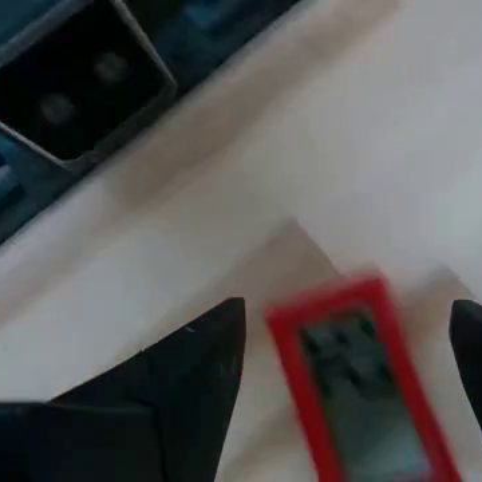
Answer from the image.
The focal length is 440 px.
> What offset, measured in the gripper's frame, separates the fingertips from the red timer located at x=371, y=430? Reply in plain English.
Looks like 0.2 inches to the right, 1.2 inches down and 0.2 inches back.
